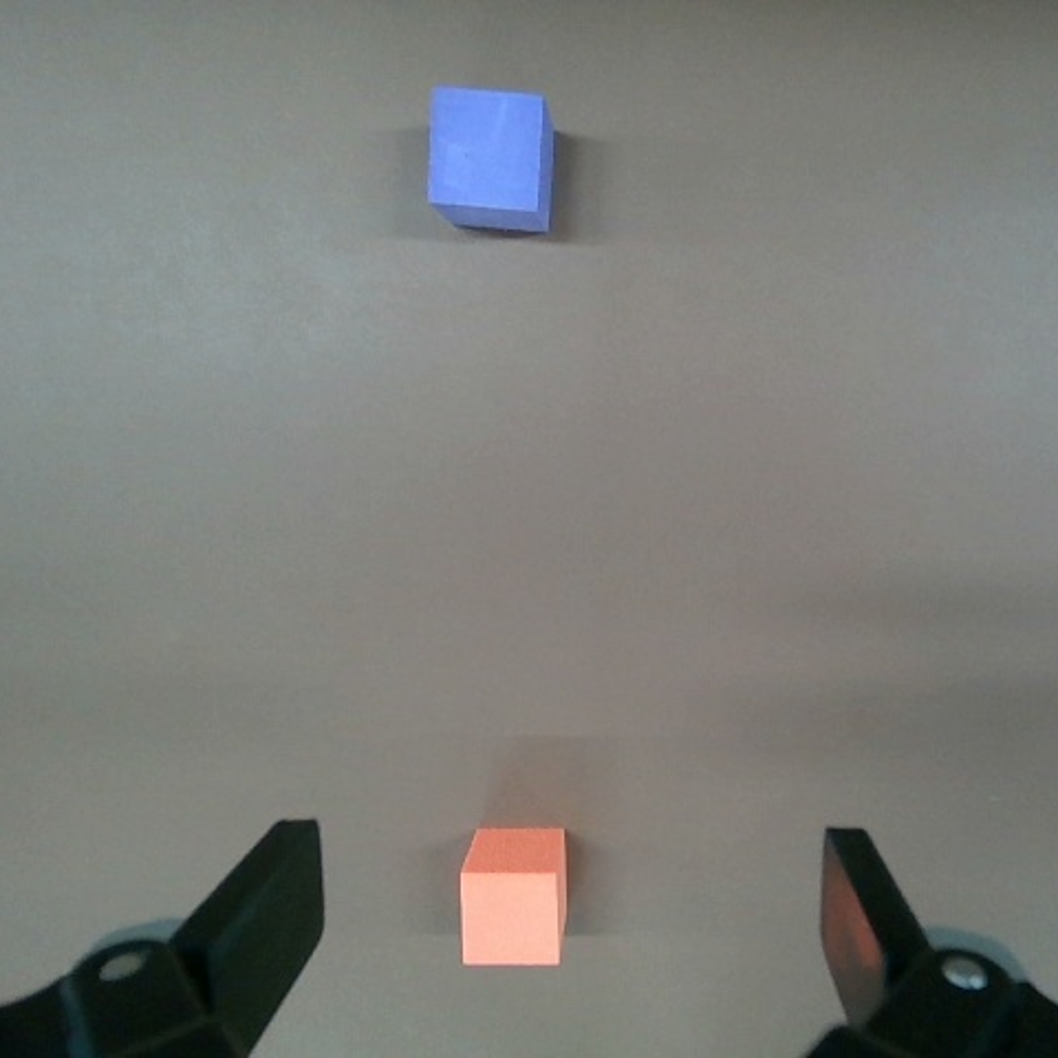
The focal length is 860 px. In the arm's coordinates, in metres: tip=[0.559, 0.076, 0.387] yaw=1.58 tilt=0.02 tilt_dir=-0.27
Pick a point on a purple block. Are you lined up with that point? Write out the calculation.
Purple block: pixel (492, 157)
Going straight down, the gripper lands at: (616, 544)
Error right in the picture ~ -0.063 m
Error up in the picture ~ 0.223 m
Picture right, in the arm's axes = (cos(yaw), sin(yaw)) = (cos(1.58), sin(1.58)) = (-0.009, 1.000)
Picture up, in the arm's axes = (-sin(yaw), cos(yaw)) = (-1.000, -0.009)
Move = error right * picture right + error up * picture up = -0.063 * (-0.009, 1.000) + 0.223 * (-1.000, -0.009) = (-0.222, -0.065) m
Goal = tip + move = (0.559, 0.076) + (-0.222, -0.065) = (0.337, 0.011) m
Distance to move = sqrt((-0.222)**2 + (-0.065)**2) = 0.231 m
Lined up (within 0.02 m)? 0.231 >= 0.02, so no
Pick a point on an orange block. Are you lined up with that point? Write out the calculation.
Orange block: pixel (514, 898)
Going straight down, the gripper lands at: (616, 544)
Error right in the picture ~ -0.066 m
Error up in the picture ~ -0.213 m
Picture right, in the arm's axes = (cos(yaw), sin(yaw)) = (cos(1.58), sin(1.58)) = (-0.009, 1.000)
Picture up, in the arm's axes = (-sin(yaw), cos(yaw)) = (-1.000, -0.009)
Move = error right * picture right + error up * picture up = -0.066 * (-0.009, 1.000) + (-0.213) * (-1.000, -0.009) = (0.214, -0.064) m
Goal = tip + move = (0.559, 0.076) + (0.214, -0.064) = (0.773, 0.012) m
Distance to move = sqrt(0.214**2 + (-0.064)**2) = 0.223 m
Lined up (within 0.02 m)? 0.223 >= 0.02, so no
